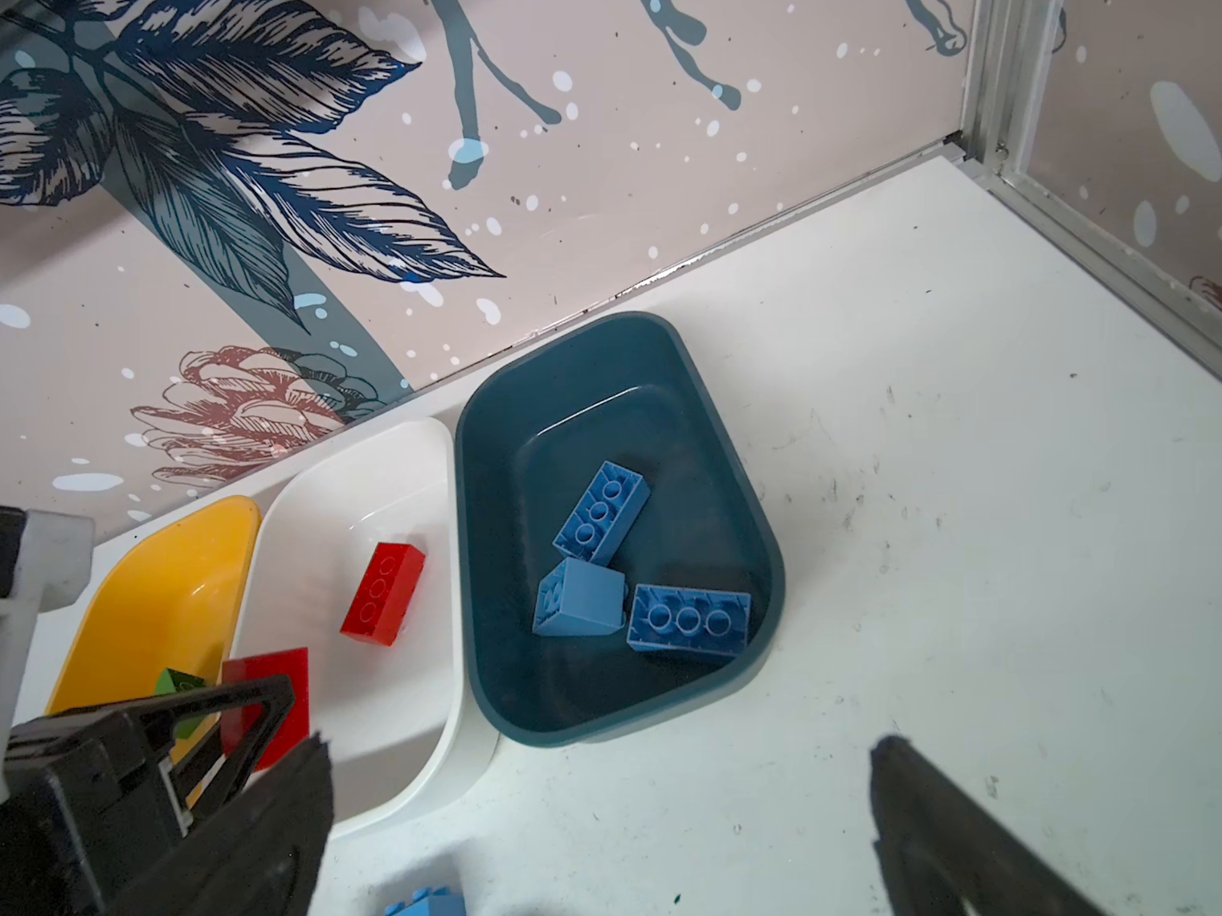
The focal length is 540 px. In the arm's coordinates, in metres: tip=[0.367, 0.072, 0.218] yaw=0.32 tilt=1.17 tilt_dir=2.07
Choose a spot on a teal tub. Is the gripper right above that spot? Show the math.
Teal tub: pixel (583, 373)
Spot straight below the gripper: (770, 850)
Error right in the image: about -0.075 m
Error up in the image: about 0.273 m
Image right, in the arm's axes = (cos(yaw), sin(yaw)) = (cos(0.32), sin(0.32)) = (0.949, 0.315)
Image up, in the arm's axes = (-sin(yaw), cos(yaw)) = (-0.315, 0.949)
Move = error right * image right + error up * image up = -0.075 * (0.949, 0.315) + 0.273 * (-0.315, 0.949) = (-0.157, 0.235) m
New position = tip + move = (0.367, 0.072) + (-0.157, 0.235) = (0.210, 0.307) m
Length of the move = sqrt((-0.157)^2 + 0.235^2) = 0.283 m
Lined up (within 0.02 m)? 0.283 >= 0.02, so no
